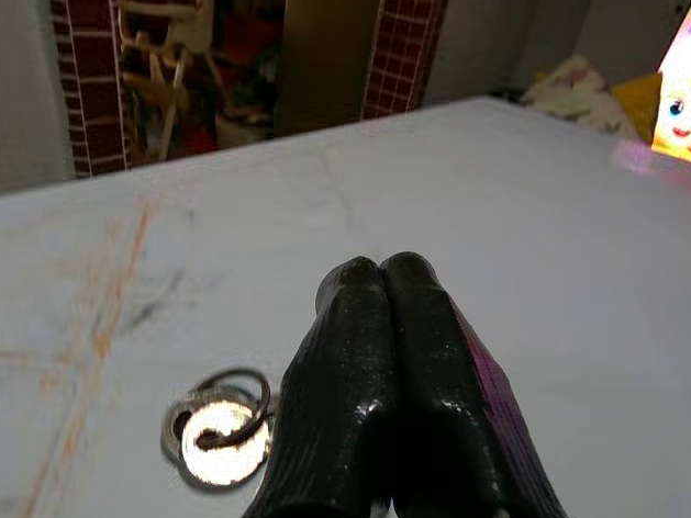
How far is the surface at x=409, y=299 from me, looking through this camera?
Around 7.5 centimeters.
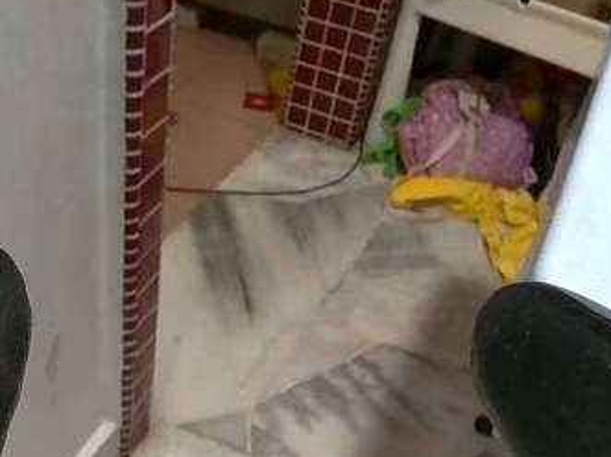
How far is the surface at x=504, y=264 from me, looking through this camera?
Around 140.1 centimeters.
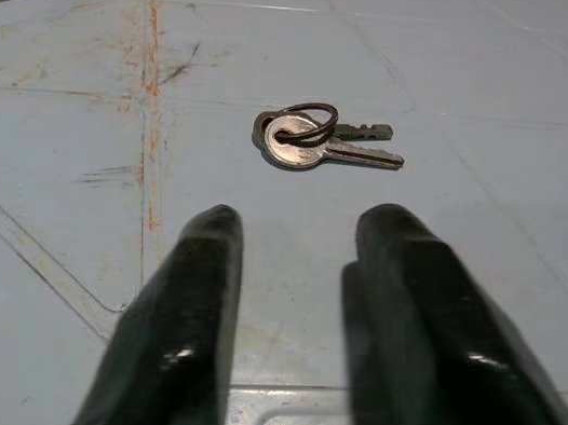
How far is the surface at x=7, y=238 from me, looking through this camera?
Around 11.2 centimeters.
